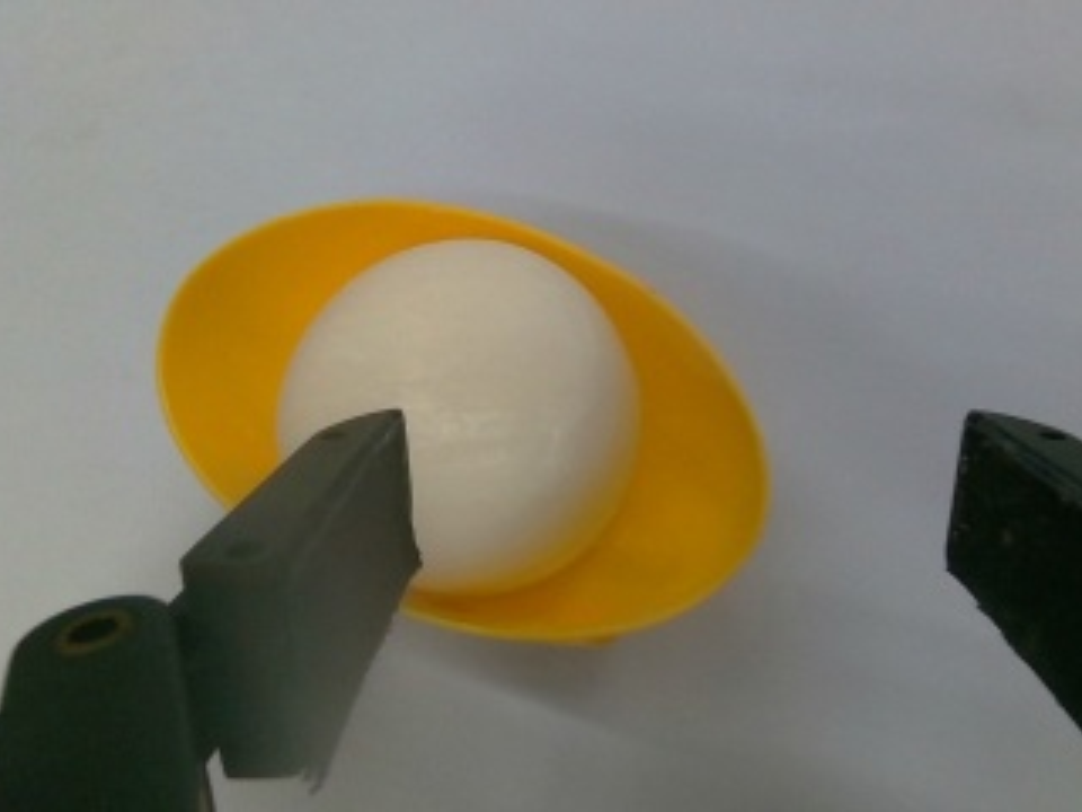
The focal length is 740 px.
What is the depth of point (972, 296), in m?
0.188
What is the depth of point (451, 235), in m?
0.160
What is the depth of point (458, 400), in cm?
12.6
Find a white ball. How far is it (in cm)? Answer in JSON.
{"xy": [464, 336], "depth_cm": 13.0}
